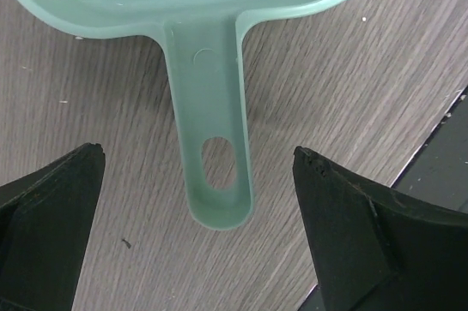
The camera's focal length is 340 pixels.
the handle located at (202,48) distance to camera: 11.5 centimeters.
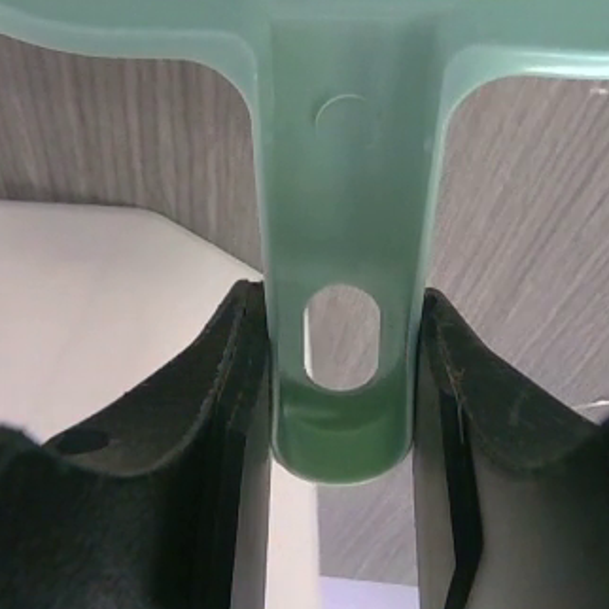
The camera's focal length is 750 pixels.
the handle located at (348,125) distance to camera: 10.1 centimeters.
